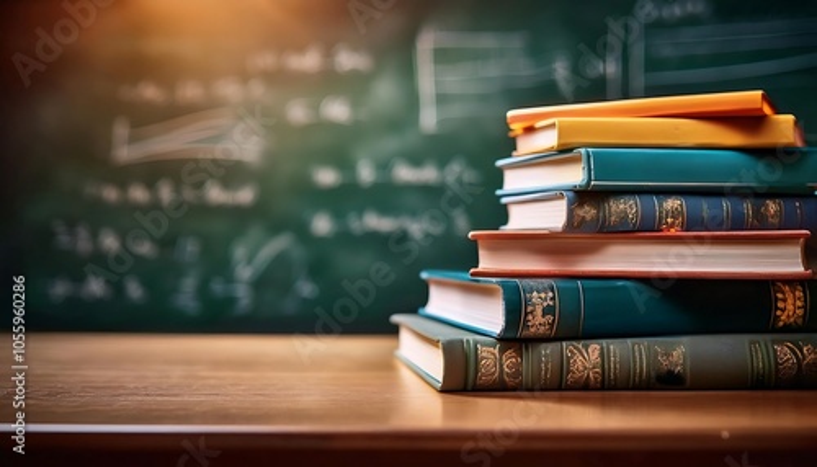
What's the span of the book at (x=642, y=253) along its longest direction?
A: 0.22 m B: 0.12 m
A: 0.22 m
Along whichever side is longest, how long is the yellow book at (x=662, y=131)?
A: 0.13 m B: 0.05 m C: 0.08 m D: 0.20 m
D: 0.20 m
